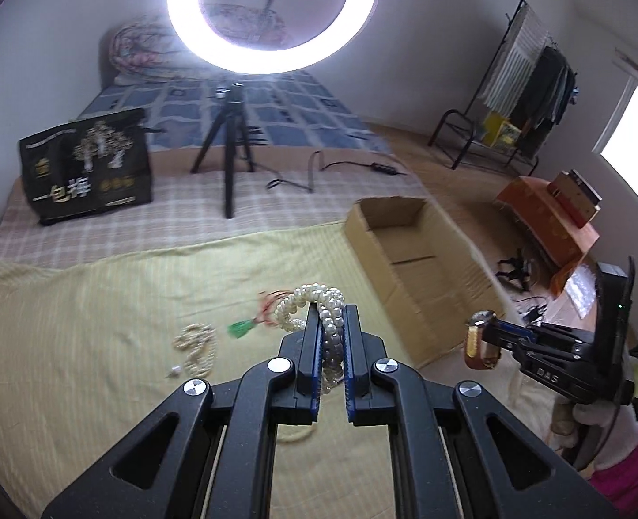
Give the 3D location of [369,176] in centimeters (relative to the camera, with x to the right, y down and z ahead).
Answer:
(11.4, -18.7, 58.7)

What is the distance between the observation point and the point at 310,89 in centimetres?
102.2

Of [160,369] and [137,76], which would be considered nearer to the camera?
[160,369]

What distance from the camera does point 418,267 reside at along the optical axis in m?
0.429

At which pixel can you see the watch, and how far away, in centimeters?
[480, 340], 22.1 centimeters

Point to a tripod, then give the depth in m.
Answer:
(233, 141), 0.357 m

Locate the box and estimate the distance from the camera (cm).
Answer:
(418, 265), 43.4 cm

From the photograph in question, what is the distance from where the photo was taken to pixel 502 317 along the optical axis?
333 millimetres

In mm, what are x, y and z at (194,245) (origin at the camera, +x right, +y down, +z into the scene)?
(-169, -17, 342)

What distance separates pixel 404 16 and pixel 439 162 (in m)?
1.066

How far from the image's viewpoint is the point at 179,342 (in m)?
0.259

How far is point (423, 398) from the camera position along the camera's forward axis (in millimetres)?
64

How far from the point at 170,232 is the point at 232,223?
0.096m

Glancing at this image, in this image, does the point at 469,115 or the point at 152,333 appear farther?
the point at 469,115

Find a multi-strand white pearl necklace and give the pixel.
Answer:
(328, 304)

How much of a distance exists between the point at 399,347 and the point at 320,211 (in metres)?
0.259

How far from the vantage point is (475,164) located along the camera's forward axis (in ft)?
6.459

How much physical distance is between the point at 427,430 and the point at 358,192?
1.678ft

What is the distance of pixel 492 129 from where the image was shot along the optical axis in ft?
5.518

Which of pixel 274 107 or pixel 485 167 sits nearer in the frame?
pixel 274 107

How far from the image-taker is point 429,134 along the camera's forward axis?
2023mm

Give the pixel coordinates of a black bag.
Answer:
(87, 167)

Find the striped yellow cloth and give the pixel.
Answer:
[87,362]
